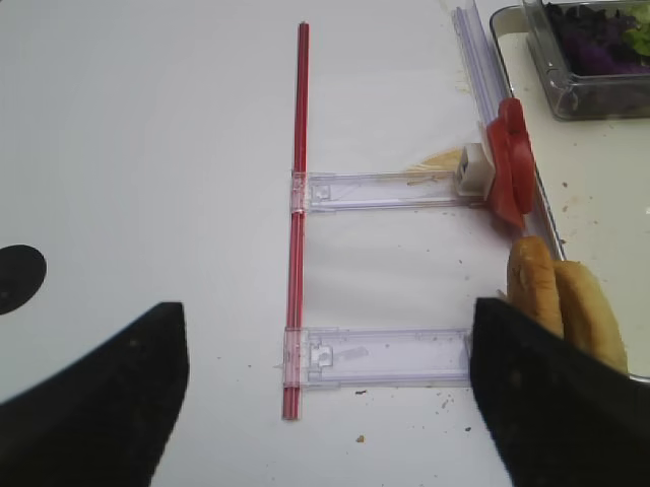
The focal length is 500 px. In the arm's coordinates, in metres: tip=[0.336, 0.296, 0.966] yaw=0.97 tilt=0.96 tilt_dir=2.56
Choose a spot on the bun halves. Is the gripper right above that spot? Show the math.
Bun halves: pixel (564, 298)
Where the gripper would land: (332, 463)
Error right in the image ≈ 0.121 m
Error up in the image ≈ 0.065 m
Image right, in the arm's axes = (cos(yaw), sin(yaw)) = (cos(0.97), sin(0.97)) = (0.565, 0.825)
Image up, in the arm's axes = (-sin(yaw), cos(yaw)) = (-0.825, 0.565)
Move = error right * image right + error up * image up = 0.121 * (0.565, 0.825) + 0.065 * (-0.825, 0.565) = (0.015, 0.137) m
Target = tip + move = (0.336, 0.296) + (0.015, 0.137) = (0.351, 0.433) m
Length of the move = sqrt(0.015^2 + 0.137^2) = 0.138 m
Lined up (within 0.02 m)? 0.138 >= 0.02, so no
